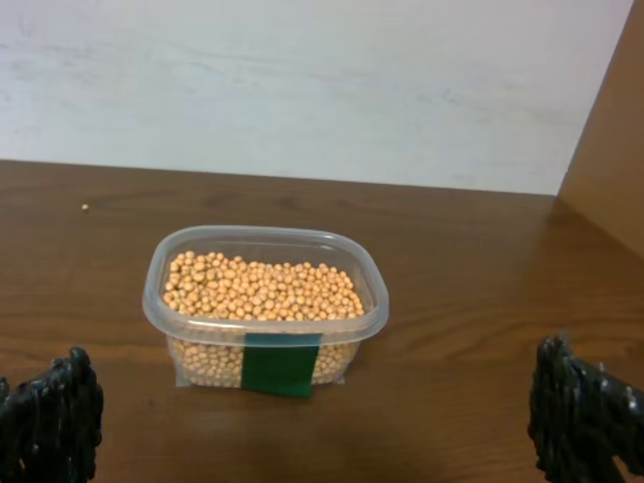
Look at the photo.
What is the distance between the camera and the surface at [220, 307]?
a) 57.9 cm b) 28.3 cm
b

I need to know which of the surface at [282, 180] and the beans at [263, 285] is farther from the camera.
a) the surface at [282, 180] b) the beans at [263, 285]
a

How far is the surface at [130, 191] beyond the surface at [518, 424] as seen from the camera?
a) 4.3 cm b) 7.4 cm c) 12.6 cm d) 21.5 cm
d

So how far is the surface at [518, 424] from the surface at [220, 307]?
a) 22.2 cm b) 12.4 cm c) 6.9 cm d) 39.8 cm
a

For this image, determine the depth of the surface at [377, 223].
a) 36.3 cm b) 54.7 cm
b

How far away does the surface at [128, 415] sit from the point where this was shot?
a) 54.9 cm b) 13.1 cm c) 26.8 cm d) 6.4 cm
c

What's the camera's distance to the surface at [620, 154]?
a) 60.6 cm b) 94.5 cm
a

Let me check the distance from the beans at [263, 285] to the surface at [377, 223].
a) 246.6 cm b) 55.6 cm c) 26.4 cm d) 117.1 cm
c

